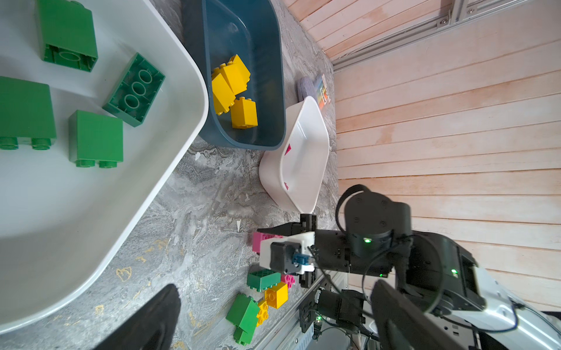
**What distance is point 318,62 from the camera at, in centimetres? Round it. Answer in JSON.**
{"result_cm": 66}

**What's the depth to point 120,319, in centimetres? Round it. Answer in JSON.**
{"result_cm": 21}

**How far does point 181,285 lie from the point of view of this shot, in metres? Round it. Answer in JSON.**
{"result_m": 0.26}

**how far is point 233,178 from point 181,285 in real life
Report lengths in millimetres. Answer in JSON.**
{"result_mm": 164}

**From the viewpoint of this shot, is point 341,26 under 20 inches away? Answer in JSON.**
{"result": false}

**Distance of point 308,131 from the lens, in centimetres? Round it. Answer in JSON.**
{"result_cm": 54}

